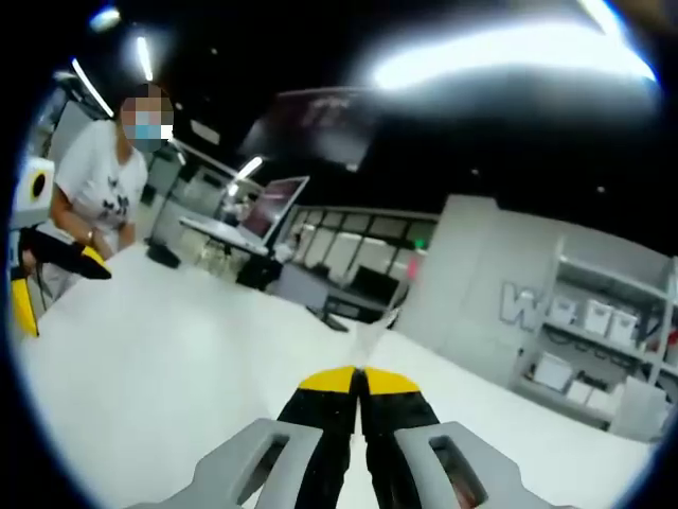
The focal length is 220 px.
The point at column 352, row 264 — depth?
Around 468.8 centimeters.
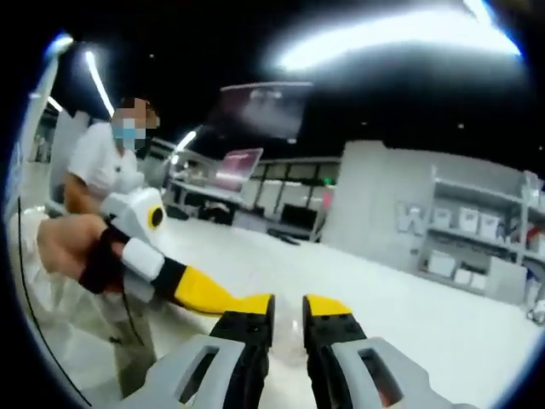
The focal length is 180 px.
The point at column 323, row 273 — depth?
Around 48.8 centimeters.
